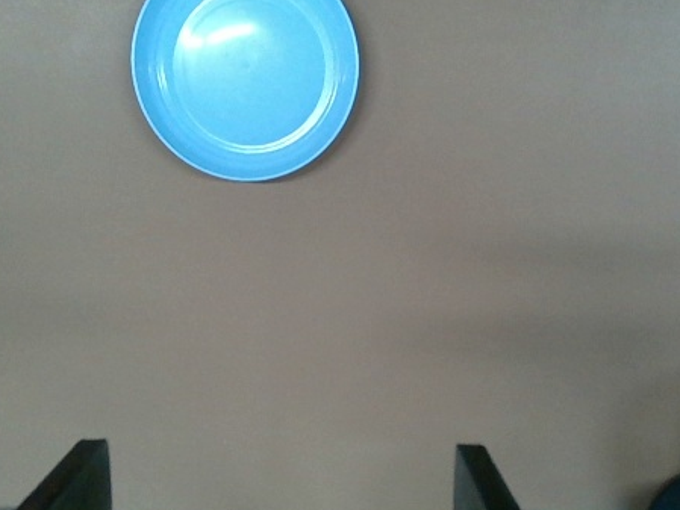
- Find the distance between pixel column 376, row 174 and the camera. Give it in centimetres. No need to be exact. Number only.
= 55
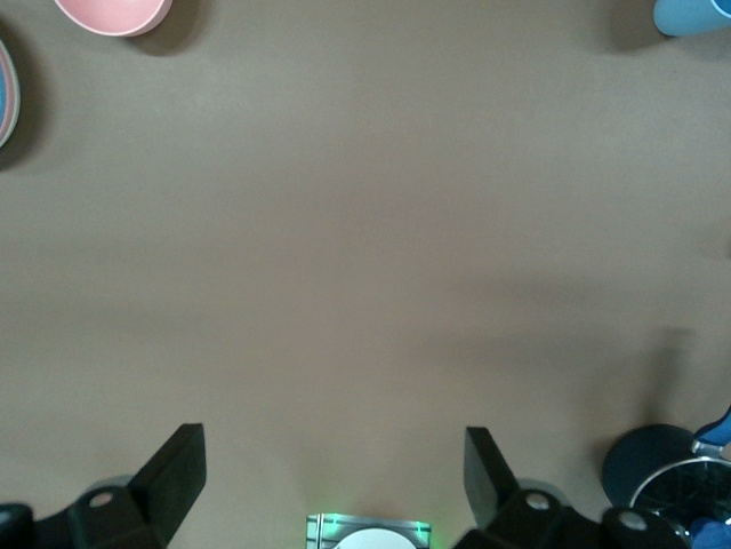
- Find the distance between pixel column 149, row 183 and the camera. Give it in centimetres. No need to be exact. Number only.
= 56
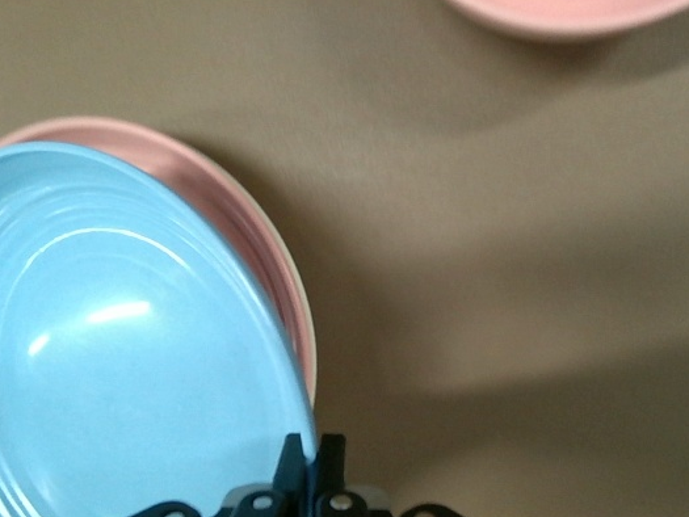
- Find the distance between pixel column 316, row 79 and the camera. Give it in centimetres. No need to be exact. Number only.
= 22
